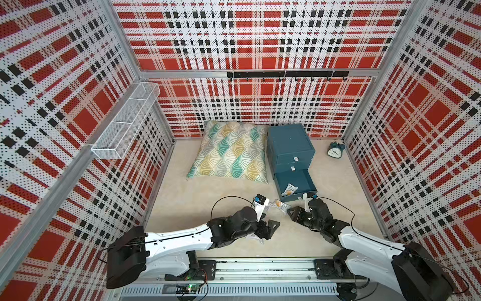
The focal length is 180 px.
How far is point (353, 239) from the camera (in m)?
0.565
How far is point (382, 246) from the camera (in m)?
0.492
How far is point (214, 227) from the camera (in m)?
0.573
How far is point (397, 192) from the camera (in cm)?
84.0
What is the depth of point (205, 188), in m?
0.997
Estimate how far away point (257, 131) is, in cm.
108.5
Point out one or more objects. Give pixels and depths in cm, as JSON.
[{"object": "teal alarm clock", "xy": [335, 149], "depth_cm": 109.8}, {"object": "patterned green yellow pillow", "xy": [229, 149], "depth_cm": 96.2}, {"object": "aluminium base rail", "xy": [290, 279], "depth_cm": 73.2}]
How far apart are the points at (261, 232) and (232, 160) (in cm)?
40.4
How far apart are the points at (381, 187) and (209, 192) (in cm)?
89.5
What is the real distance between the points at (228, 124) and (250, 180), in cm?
36.4
